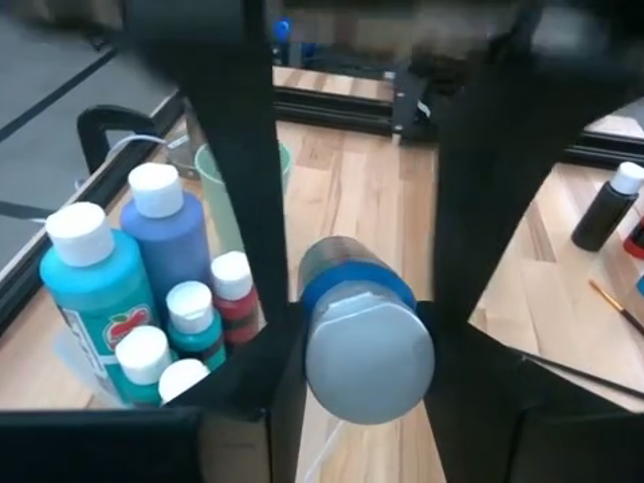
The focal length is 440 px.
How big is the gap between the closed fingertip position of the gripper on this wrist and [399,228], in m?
0.384

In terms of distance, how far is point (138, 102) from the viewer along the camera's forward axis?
241.1 cm

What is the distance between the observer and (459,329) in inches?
3.46

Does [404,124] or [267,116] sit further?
[404,124]

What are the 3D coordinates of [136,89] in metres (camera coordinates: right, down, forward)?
(-1.076, -0.883, 2.528)

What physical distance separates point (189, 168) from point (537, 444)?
50.8cm

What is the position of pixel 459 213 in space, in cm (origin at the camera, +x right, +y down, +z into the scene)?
(3.4, -0.7, 10.8)

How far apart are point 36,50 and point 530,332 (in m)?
3.400

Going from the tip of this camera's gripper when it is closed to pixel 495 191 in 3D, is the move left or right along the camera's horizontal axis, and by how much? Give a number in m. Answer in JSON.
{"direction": "right", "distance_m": 0.030}

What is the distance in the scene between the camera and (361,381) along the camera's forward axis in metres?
0.092

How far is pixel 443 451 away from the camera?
0.085m

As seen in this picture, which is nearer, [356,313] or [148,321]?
[356,313]

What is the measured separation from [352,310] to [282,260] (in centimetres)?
2.5

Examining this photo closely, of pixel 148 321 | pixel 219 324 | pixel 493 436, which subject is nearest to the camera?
pixel 493 436

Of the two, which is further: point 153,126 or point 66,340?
point 153,126

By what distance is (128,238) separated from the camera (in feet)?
0.804

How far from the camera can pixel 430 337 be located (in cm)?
9.0

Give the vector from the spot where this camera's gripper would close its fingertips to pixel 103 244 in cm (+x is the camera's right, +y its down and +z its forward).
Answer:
(-12.6, -1.8, 11.8)

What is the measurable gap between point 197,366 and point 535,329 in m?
0.311

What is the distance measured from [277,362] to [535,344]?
37.7 cm

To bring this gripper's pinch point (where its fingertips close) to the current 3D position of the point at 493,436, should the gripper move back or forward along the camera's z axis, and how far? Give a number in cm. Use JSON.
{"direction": "back", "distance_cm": 4.4}

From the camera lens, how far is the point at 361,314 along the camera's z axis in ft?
0.294

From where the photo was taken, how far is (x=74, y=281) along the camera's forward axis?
8.74 inches

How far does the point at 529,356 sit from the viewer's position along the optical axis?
0.376 m

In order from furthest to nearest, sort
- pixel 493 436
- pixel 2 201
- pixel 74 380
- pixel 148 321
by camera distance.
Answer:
pixel 2 201 > pixel 74 380 > pixel 148 321 > pixel 493 436

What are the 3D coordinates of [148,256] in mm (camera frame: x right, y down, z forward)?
(-102, 9, 256)

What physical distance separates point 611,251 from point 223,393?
54.4 centimetres
